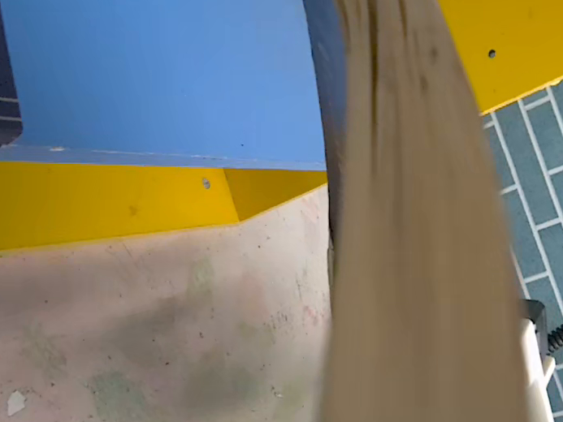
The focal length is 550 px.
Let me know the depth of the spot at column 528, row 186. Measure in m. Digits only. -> 0.721
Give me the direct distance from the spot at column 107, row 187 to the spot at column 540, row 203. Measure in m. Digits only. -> 0.566
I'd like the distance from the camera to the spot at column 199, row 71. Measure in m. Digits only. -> 0.306
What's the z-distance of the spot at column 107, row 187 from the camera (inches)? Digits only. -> 16.4
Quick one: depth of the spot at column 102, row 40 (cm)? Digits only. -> 25.6
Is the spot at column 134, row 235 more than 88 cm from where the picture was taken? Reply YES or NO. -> NO.
